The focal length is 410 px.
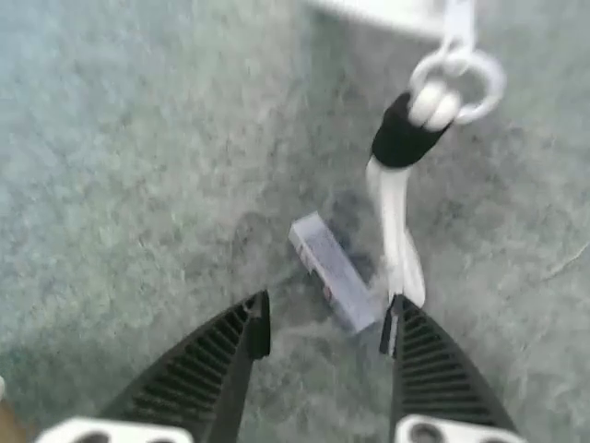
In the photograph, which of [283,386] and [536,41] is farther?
[536,41]

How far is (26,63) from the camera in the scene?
235mm

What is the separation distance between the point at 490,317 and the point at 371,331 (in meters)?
0.058

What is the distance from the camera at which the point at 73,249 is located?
0.203 meters

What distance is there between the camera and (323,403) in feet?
0.611

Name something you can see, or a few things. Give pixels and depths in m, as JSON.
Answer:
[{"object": "small grey block", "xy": [334, 271], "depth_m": 0.192}]

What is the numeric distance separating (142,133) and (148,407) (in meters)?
0.174

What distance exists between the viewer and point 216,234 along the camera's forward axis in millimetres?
208

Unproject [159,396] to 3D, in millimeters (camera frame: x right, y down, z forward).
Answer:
(-29, 35, 84)

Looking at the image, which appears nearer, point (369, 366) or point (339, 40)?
point (369, 366)

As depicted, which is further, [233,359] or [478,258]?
[478,258]

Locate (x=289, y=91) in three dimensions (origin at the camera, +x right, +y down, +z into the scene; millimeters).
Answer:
(-8, -73, 235)

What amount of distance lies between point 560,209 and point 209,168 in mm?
186

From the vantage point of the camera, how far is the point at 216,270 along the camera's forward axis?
0.202 metres

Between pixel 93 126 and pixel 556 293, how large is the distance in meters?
0.253

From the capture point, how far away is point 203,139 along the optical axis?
22.3 centimetres

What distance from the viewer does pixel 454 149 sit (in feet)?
0.750

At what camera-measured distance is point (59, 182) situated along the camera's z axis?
0.213 m
